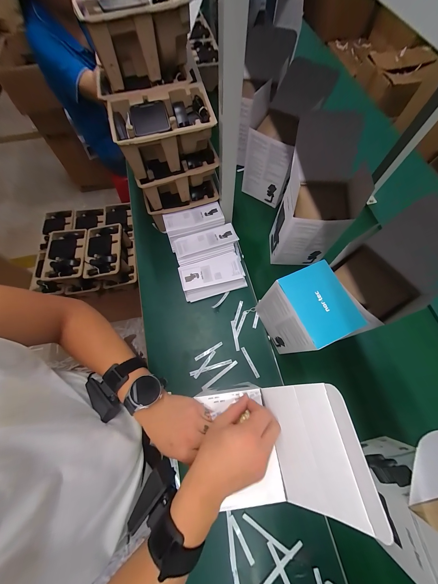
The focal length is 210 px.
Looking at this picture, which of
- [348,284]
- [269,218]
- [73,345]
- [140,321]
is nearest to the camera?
[73,345]

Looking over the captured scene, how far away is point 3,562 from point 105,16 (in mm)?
808

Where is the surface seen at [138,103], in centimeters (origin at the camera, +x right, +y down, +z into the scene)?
(-18.5, -43.6, 48.7)

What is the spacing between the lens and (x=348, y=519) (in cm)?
23.7

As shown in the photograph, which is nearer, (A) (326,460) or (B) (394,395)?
(A) (326,460)

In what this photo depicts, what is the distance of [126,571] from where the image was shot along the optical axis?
238 mm

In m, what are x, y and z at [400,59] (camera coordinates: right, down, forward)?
(1.265, -1.621, 1.471)

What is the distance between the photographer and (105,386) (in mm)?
349

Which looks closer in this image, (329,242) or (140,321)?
(329,242)

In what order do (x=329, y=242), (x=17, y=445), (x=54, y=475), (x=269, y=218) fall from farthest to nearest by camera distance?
(x=269, y=218)
(x=329, y=242)
(x=54, y=475)
(x=17, y=445)

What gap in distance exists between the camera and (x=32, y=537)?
194mm

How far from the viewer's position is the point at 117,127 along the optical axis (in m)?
0.466

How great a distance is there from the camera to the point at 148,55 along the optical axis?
45.0 centimetres

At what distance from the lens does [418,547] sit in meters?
0.290

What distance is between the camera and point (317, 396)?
0.900 feet

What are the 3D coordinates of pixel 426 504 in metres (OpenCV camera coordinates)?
(0.295, 0.302, 0.300)

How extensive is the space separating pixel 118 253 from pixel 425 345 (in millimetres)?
1063

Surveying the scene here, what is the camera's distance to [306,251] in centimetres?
61.6

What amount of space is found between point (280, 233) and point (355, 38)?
2.473 meters

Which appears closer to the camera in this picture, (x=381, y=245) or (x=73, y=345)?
(x=73, y=345)

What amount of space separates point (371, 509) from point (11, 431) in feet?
1.195

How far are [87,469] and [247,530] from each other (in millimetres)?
412
